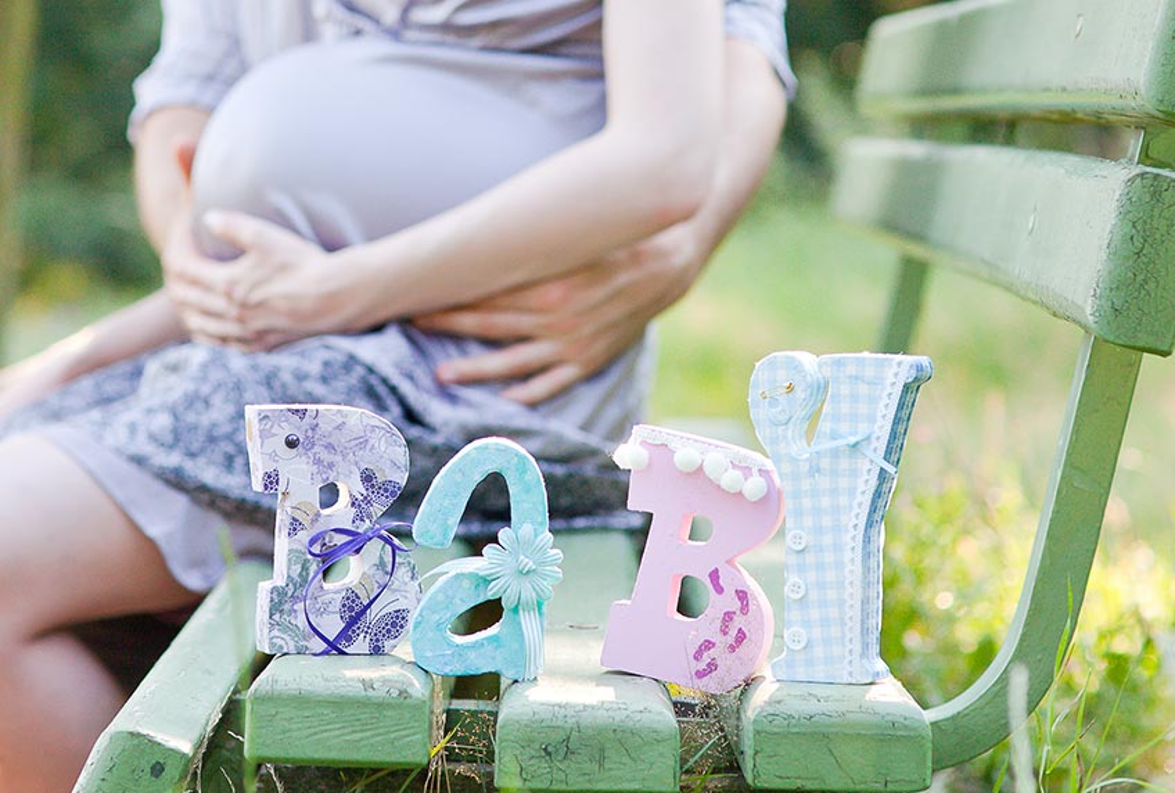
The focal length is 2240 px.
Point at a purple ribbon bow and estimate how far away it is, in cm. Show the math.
Position in the image: (338, 555)
Endpoints: (315, 653), (373, 526)
Span in pixels = √((373 - 315)² + (653 - 526)²) = 140 px
Actual span ≈ 6.1 cm
Distance from the camera = focal length × actual span / span in pixels = 2240 × 6.1 / 140 = 97.6 cm
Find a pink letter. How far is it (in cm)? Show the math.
Position in the image: (712, 562)
Endpoints: (690, 686), (701, 440)
Span in pixels = √((701 - 690)² + (686 - 440)²) = 246 px
Actual span ≈ 10.6 cm
Distance from the camera = focal length × actual span / span in pixels = 2240 × 10.6 / 246 = 96.5 cm
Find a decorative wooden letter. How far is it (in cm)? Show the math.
Position in the image: (836, 499)
Endpoints: (830, 680), (838, 355)
Span in pixels = √((838 - 830)² + (680 - 355)²) = 325 px
Actual span ≈ 13.8 cm
Distance from the camera = focal length × actual span / span in pixels = 2240 × 13.8 / 325 = 95.1 cm
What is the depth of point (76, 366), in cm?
143.7
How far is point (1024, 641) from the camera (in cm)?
100.9
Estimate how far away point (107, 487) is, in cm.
113.4
